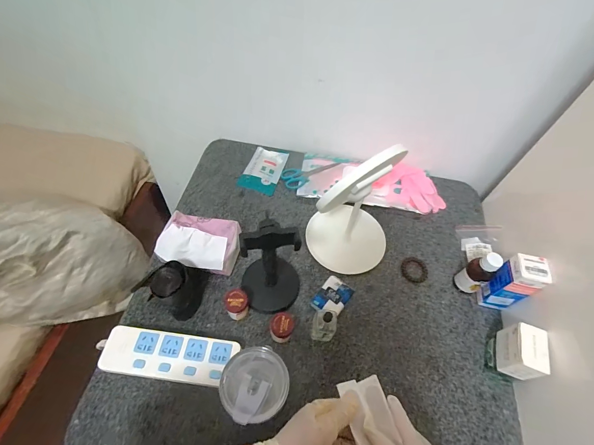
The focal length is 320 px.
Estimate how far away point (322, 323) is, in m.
0.53
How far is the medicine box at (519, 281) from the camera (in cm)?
57.4
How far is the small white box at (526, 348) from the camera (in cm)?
50.9
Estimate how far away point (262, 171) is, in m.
0.78
